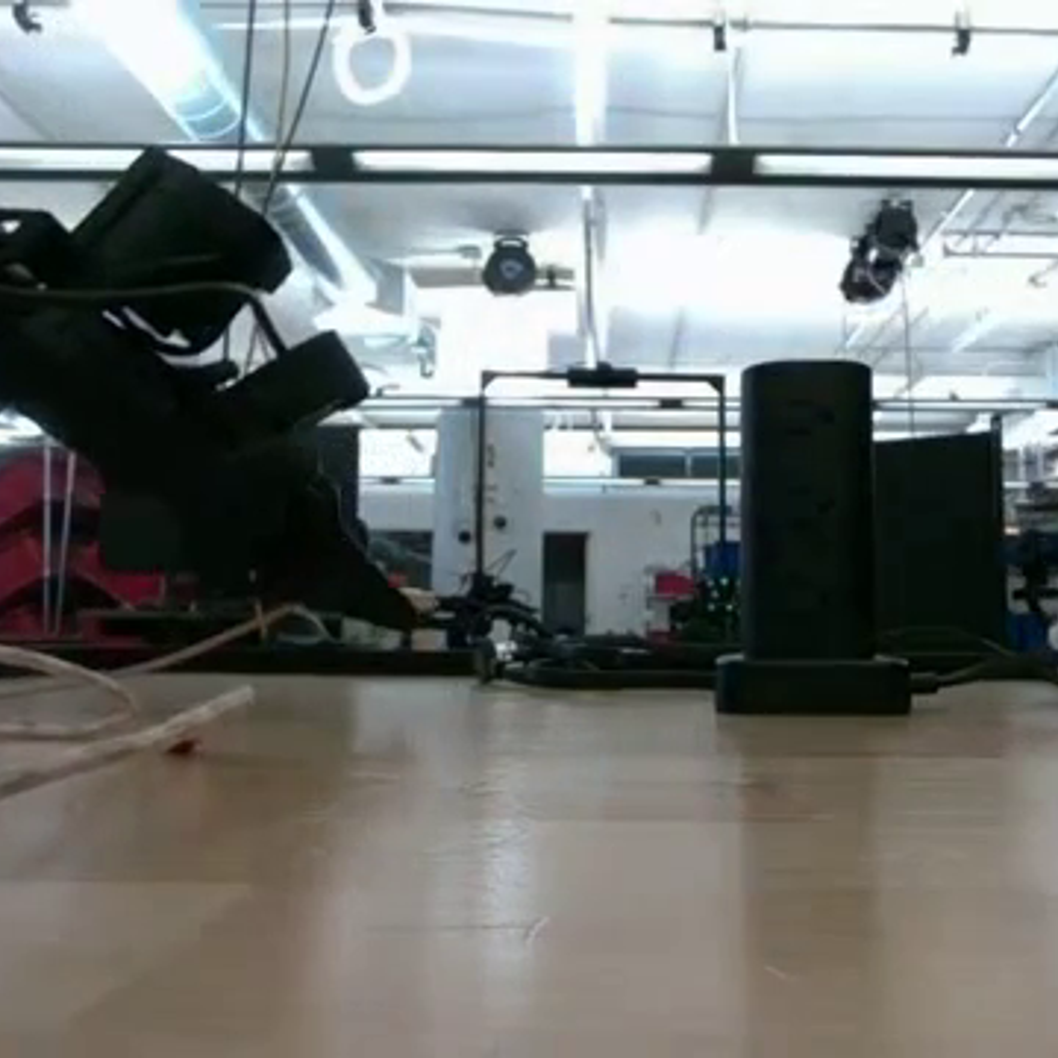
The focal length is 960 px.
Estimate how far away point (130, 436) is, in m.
0.405
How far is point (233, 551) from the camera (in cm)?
35.5
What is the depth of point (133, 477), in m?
0.412
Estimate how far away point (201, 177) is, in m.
0.417
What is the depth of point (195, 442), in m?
0.412
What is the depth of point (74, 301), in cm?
41.0
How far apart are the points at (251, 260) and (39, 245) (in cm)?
8.2
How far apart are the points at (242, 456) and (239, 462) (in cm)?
0.3
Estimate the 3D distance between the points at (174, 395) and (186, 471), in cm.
3.4
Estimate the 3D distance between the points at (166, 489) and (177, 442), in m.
0.021
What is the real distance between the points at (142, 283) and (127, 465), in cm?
7.8
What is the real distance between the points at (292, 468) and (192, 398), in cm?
8.9
